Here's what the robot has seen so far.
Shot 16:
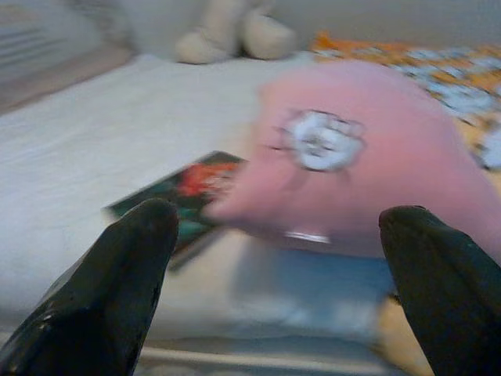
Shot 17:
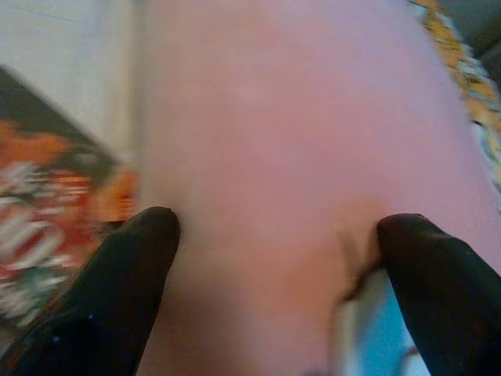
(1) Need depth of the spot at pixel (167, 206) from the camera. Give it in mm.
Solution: 108
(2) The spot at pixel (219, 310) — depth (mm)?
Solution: 87
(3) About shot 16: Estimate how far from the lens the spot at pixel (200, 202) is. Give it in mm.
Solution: 398
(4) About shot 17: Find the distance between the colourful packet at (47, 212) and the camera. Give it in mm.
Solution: 161
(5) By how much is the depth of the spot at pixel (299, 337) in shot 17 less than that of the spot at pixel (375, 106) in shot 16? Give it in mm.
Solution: 246
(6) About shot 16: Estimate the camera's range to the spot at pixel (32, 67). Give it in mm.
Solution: 907
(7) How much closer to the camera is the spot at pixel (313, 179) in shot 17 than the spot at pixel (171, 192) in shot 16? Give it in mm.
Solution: 317
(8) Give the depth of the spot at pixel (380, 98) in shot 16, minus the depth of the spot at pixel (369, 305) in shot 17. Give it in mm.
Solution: 258
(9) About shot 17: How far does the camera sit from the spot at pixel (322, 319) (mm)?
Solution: 88
